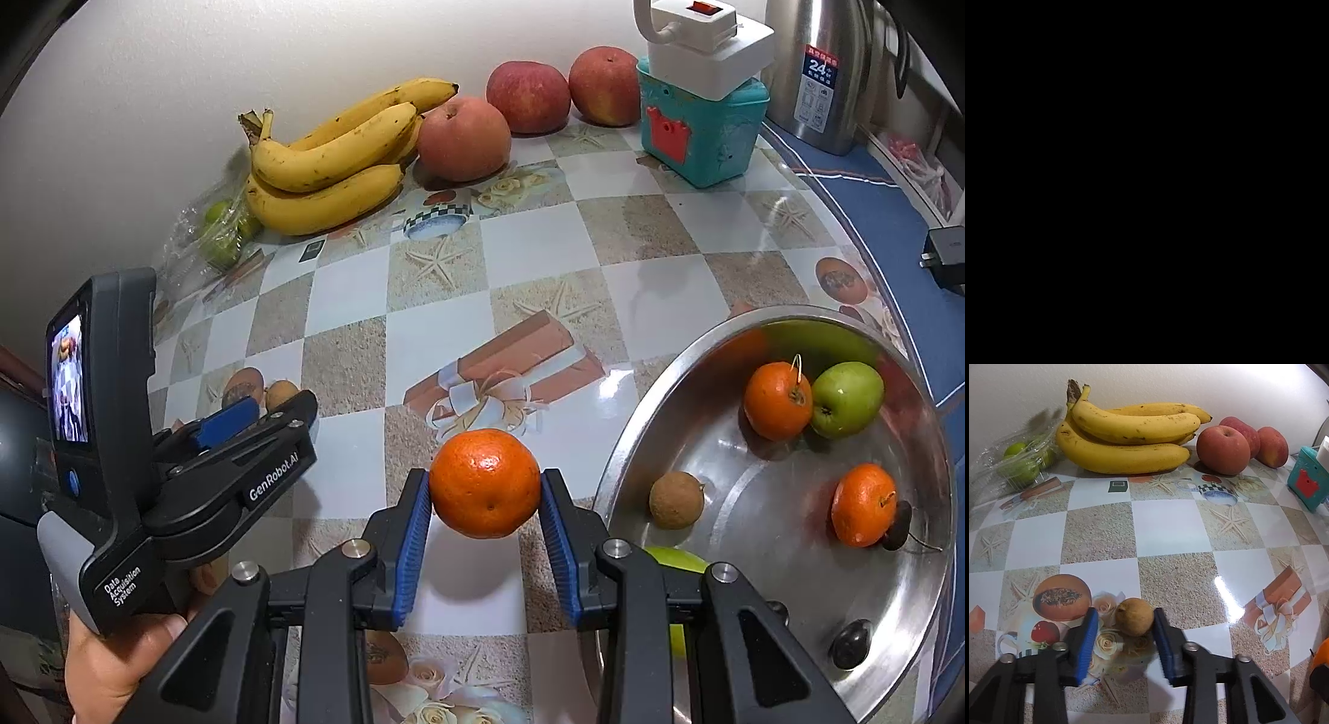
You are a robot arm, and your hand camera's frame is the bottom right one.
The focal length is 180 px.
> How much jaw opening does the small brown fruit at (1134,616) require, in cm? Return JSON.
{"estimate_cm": 2.5}
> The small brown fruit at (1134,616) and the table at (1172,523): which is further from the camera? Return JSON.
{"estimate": "table"}
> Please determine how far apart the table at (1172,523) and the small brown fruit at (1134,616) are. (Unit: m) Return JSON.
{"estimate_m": 0.096}
